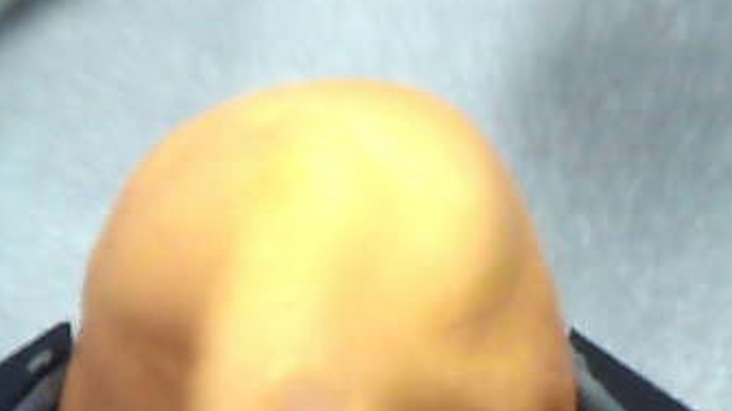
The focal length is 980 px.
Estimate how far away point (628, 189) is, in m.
0.266
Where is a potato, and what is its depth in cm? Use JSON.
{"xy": [315, 381], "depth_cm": 8.7}
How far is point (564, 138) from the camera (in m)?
0.271
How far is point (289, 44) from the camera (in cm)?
28.8
